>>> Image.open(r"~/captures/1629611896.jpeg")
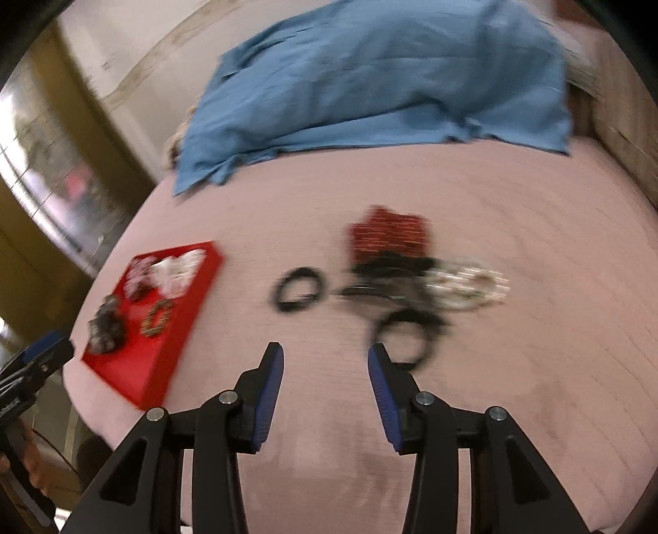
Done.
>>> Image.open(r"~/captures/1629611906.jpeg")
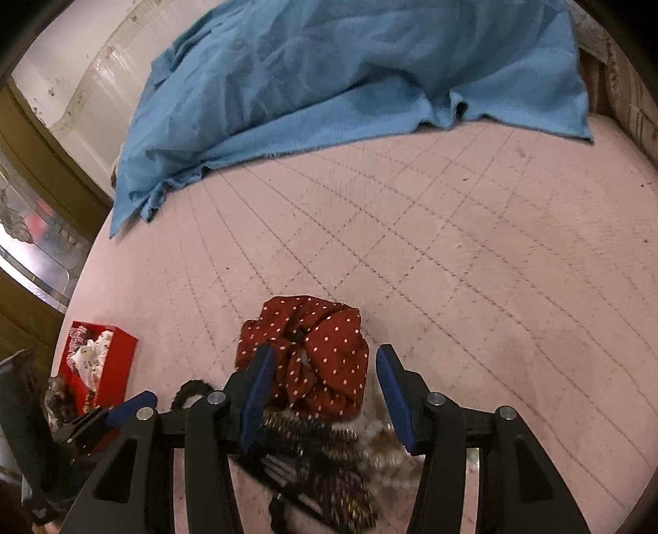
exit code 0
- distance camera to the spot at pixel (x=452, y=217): 6.7 inches
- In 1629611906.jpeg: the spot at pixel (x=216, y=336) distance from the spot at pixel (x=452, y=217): 8.3 inches
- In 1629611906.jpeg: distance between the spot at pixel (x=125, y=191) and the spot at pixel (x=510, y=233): 27.7 inches
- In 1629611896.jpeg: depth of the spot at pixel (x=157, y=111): 29.9 inches
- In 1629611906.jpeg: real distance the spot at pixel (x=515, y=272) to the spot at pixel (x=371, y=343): 4.3 inches
